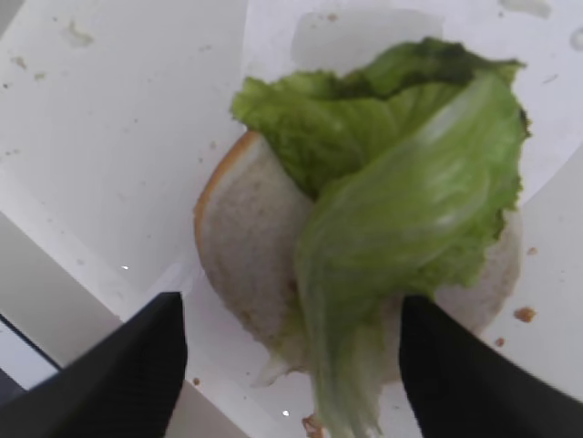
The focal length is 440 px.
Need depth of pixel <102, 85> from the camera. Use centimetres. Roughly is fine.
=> roughly 14 centimetres
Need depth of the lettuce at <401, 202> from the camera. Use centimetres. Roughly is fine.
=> roughly 9 centimetres
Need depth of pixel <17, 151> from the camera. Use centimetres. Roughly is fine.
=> roughly 15 centimetres
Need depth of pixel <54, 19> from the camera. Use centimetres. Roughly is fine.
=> roughly 14 centimetres
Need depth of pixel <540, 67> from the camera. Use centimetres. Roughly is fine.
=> roughly 12 centimetres
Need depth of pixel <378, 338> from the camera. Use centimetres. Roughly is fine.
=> roughly 13 centimetres
